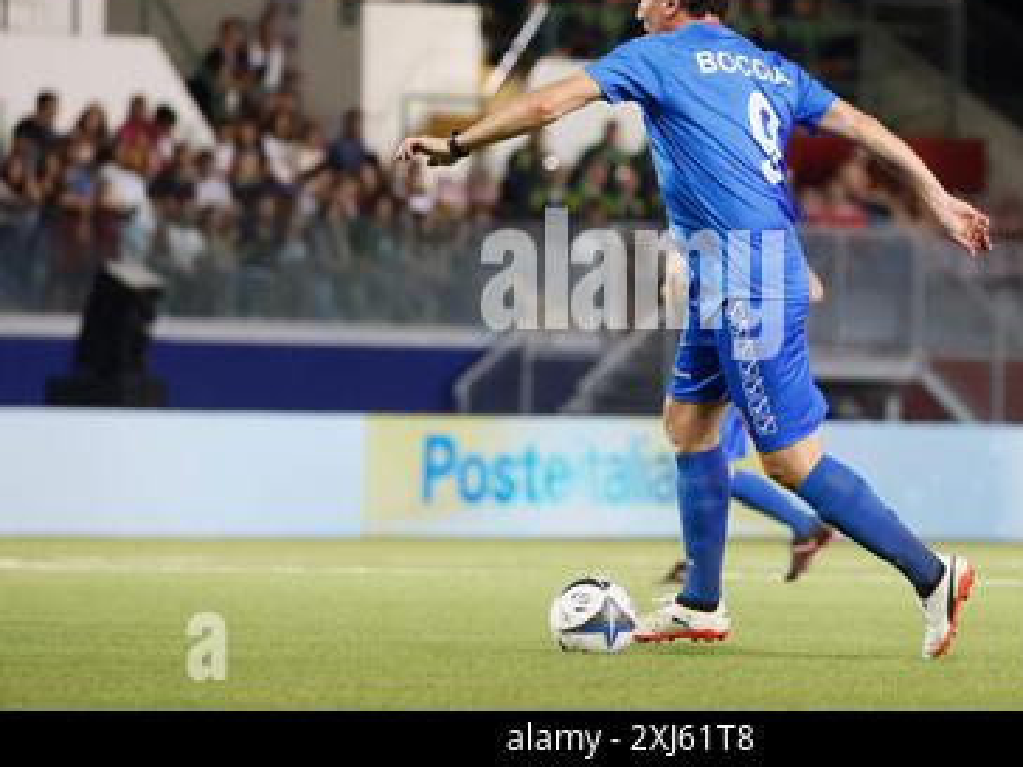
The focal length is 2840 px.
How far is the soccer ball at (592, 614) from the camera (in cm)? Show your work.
Edge pixels: (548, 614), (636, 615)
Physical span: about 32.2 cm
Apparent span = sqrt((636 - 548)^2 + (615 - 614)^2) = 88 px
Distance = focal length * physical span / apparent span = 2840 * 32.2 / 88 = 1039.2 cm
